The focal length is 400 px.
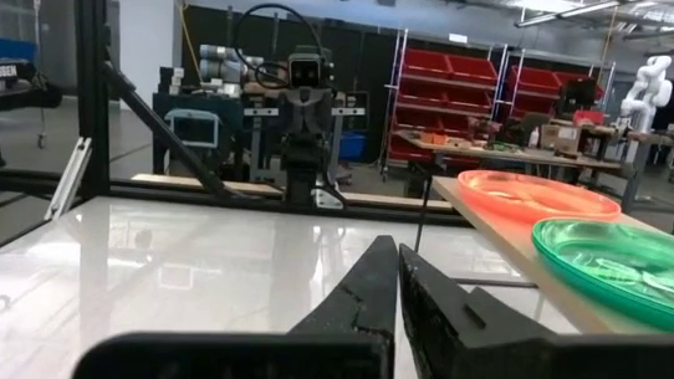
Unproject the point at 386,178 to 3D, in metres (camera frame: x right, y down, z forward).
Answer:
(0.496, -0.114, 4.028)

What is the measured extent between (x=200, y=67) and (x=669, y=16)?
17.339ft

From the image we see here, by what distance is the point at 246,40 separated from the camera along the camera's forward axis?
14.172ft

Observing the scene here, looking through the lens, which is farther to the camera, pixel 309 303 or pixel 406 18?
pixel 406 18

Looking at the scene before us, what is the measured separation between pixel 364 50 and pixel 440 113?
1.092 metres

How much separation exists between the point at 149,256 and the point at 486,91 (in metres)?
4.051

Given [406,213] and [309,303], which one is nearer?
[309,303]

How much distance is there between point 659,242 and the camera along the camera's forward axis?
29.4cm

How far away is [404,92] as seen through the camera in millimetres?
4069

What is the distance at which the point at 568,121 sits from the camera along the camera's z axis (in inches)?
139.77

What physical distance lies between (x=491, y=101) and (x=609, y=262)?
4.081 m

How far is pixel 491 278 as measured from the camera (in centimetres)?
57.3

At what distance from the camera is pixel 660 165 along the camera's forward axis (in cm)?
448.8

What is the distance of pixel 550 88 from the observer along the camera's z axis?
4.083 m

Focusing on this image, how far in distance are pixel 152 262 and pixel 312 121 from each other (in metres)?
0.274

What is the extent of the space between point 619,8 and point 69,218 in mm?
5793

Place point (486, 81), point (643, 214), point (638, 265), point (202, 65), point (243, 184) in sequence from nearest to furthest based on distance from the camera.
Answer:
point (638, 265), point (243, 184), point (202, 65), point (643, 214), point (486, 81)

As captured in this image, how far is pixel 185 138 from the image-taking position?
2.541 metres

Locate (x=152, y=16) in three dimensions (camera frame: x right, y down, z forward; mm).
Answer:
(-2220, -2082, 4845)

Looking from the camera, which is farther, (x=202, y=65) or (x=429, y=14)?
(x=429, y=14)

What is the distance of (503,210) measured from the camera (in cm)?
36.4

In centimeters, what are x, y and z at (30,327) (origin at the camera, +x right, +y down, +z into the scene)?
(-27.7, 12.5, 37.3)

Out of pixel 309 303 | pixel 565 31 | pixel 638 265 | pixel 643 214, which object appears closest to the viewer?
pixel 638 265
